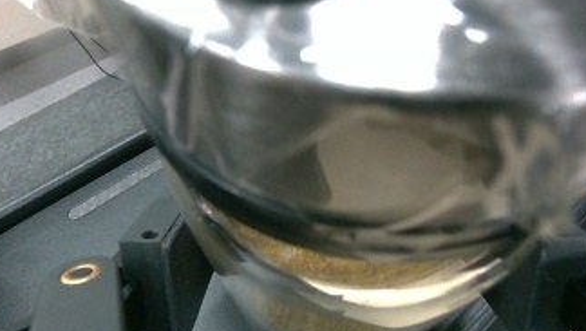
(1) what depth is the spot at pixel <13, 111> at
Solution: It's about 1462 mm away.
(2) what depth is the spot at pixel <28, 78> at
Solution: It's about 1572 mm away.
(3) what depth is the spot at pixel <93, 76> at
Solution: It's about 1564 mm away.
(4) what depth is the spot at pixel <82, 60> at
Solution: It's about 1628 mm away.
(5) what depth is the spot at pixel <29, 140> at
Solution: It's about 1369 mm away.
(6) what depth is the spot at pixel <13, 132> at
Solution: It's about 1393 mm away.
